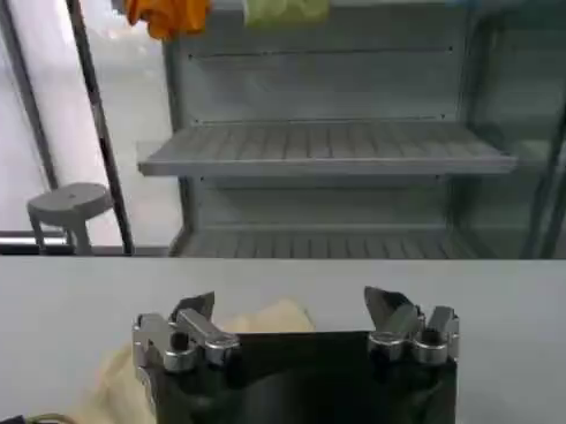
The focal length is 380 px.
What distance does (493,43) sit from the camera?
3.513 ft

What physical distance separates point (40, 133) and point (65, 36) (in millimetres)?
416

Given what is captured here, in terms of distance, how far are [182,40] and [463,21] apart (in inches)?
32.54

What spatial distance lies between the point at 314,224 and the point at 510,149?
25.15 inches

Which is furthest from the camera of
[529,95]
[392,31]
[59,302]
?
[392,31]

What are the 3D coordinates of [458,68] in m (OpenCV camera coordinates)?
(0.524, -0.428, 1.141)

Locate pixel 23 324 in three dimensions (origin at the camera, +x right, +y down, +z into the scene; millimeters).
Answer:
(-222, 96, 322)

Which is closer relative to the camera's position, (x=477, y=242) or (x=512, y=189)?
(x=512, y=189)

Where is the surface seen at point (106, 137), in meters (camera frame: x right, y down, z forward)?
(-0.383, -0.161, 0.830)

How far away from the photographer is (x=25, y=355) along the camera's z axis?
28.8cm

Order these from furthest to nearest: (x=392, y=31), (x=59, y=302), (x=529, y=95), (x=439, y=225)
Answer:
(x=439, y=225)
(x=392, y=31)
(x=529, y=95)
(x=59, y=302)

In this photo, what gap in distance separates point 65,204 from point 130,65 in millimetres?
565

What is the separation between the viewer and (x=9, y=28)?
142.7 centimetres

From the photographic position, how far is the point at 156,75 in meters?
1.43

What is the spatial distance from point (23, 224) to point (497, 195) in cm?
199.5

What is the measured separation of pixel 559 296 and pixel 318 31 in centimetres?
100.9

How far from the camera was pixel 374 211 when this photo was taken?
1312mm

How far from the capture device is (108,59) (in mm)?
1427

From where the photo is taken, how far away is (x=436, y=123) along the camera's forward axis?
1173 mm

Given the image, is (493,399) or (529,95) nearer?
(493,399)

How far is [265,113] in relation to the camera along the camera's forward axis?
1240 mm

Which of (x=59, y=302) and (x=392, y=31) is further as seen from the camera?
(x=392, y=31)

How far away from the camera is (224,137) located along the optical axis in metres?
1.10
